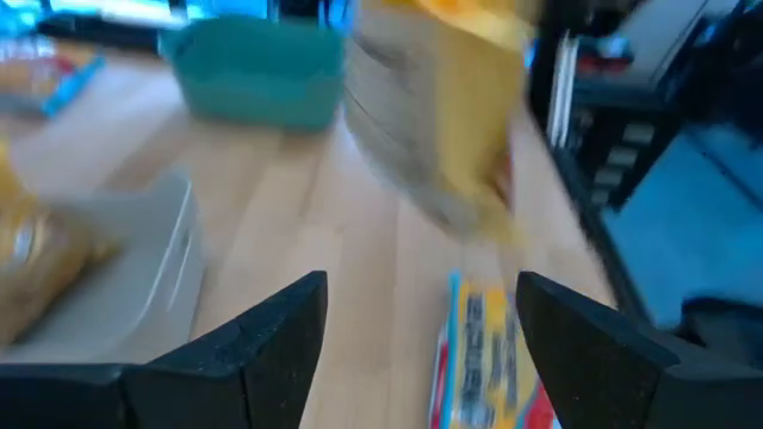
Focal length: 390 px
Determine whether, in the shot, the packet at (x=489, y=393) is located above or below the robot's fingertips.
below
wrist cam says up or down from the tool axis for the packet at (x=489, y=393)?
down
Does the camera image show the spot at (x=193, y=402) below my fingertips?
yes
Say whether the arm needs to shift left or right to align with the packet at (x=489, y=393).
right
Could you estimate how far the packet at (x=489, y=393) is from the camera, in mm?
237 mm
